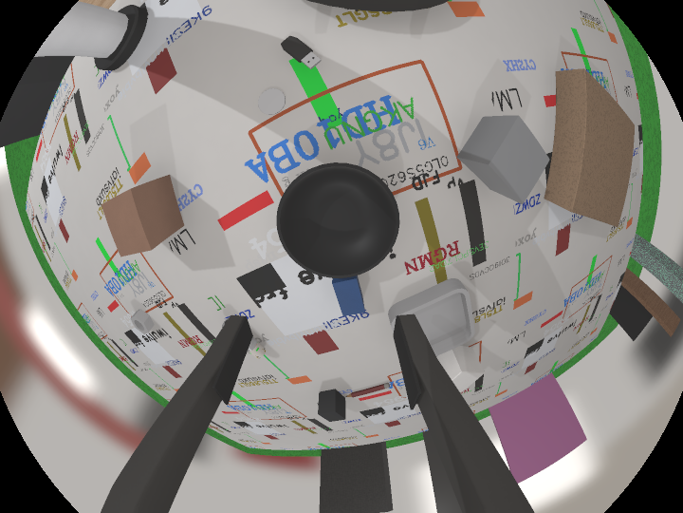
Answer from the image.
Within 2 centimeters, is the end effector aimed at the bowl at x=338, y=220?
Answer: yes
Within 4 centimeters, is the end effector aimed at the block at x=349, y=295?
Answer: no
does the tray at x=440, y=315 fall within 36 centimeters of gripper tips
Answer: yes
Distance and direction, both horizontal and vertical, from the gripper's aim to the block at x=461, y=366? [cm] Count right and down as positive.
Answer: (+18.1, +18.9)
